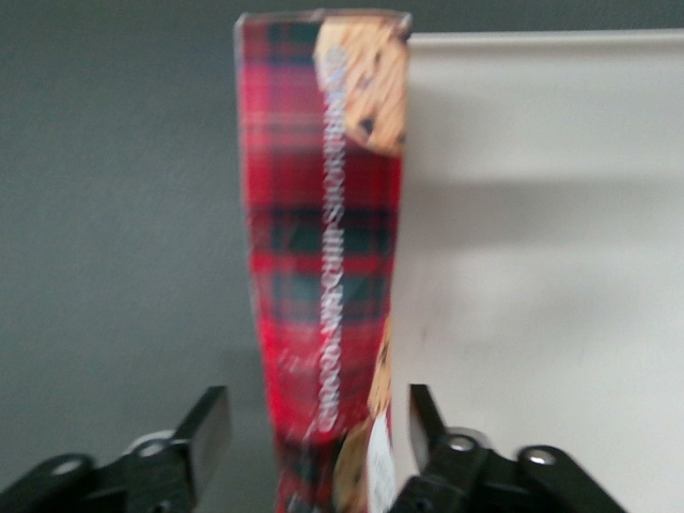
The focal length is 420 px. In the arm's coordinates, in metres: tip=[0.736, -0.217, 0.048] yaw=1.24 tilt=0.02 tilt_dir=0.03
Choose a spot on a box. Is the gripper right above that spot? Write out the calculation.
Box: pixel (322, 214)
Going straight down, the gripper lands at: (314, 394)
Offset right in the image ≈ 0.007 m
Offset up in the image ≈ 0.073 m
Image right, in the arm's axes = (cos(yaw), sin(yaw)) = (cos(1.24), sin(1.24)) = (0.325, 0.946)
Image up, in the arm's axes = (-sin(yaw), cos(yaw)) = (-0.946, 0.325)
Move = offset right · image right + offset up · image up = 0.007 · (0.325, 0.946) + 0.073 · (-0.946, 0.325) = (-0.067, 0.030) m
Target = tip + move = (0.736, -0.217) + (-0.067, 0.030) = (0.669, -0.187) m
Length of the move = √((-0.067)² + 0.030²) = 0.073 m
Lined up (within 0.02 m)? 0.073 ≥ 0.02, so no
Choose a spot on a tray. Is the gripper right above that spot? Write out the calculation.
Tray: pixel (535, 267)
Going straight down, the gripper lands at: (314, 394)
Offset right in the image ≈ 0.091 m
Offset up in the image ≈ 0.047 m
Image right, in the arm's axes = (cos(yaw), sin(yaw)) = (cos(1.24), sin(1.24)) = (0.325, 0.946)
Image up, in the arm's axes = (-sin(yaw), cos(yaw)) = (-0.946, 0.325)
Move = offset right · image right + offset up · image up = 0.091 · (0.325, 0.946) + 0.047 · (-0.946, 0.325) = (-0.015, 0.101) m
Target = tip + move = (0.736, -0.217) + (-0.015, 0.101) = (0.721, -0.116) m
Length of the move = √((-0.015)² + 0.101²) = 0.102 m
Lined up (within 0.02 m)? 0.102 ≥ 0.02, so no
